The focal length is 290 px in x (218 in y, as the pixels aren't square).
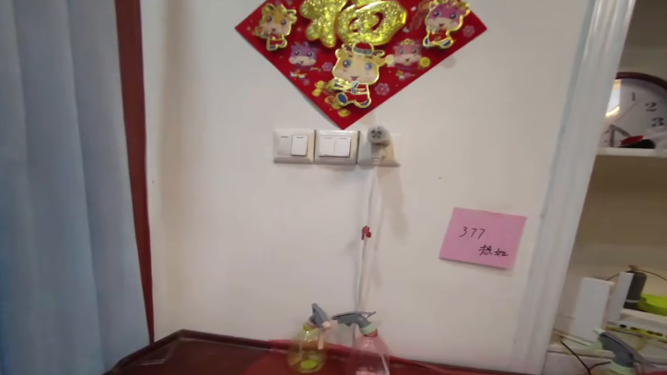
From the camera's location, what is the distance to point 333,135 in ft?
1.990

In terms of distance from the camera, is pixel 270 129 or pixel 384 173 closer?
pixel 384 173

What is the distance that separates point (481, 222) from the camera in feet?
1.746

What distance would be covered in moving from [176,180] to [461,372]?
31.99 inches

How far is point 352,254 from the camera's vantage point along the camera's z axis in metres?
0.572

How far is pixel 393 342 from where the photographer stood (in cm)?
54.0

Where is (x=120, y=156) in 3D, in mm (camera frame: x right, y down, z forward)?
(-370, -62, 590)

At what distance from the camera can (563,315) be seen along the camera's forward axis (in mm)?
554

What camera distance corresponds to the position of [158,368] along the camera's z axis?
530mm

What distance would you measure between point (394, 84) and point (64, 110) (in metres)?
0.517

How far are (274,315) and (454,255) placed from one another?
433 mm

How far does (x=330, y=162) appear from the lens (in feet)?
1.992

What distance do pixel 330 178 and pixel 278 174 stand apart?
0.360 feet

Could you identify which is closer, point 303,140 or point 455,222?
point 455,222

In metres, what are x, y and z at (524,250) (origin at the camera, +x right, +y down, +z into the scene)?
(0.372, 0.156, 0.505)

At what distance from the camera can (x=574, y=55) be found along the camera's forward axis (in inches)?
20.92

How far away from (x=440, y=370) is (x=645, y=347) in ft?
1.521

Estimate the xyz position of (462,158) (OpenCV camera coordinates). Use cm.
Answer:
(24.8, -7.1, 56.2)

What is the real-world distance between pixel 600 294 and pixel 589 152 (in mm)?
372

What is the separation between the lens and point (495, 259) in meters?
0.513

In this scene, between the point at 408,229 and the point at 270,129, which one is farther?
the point at 270,129
